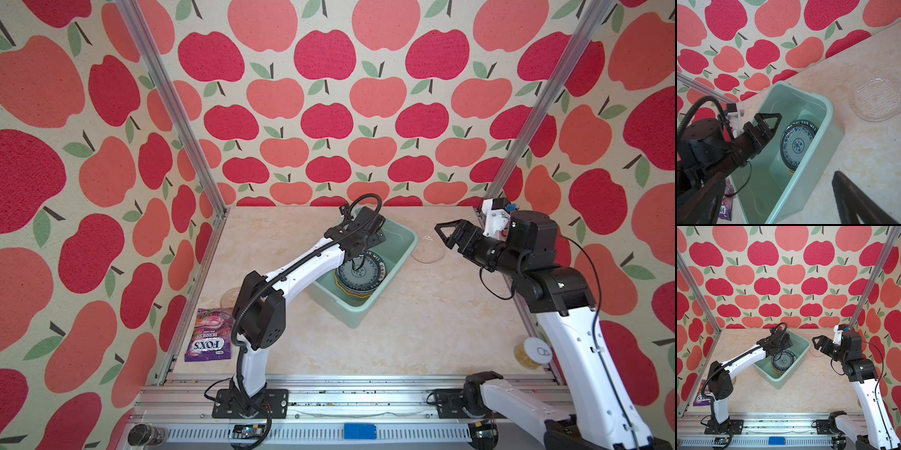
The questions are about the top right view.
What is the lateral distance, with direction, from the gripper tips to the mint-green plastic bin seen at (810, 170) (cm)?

8.6 cm to the right

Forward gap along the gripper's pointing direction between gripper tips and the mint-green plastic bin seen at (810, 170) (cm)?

15.8 cm

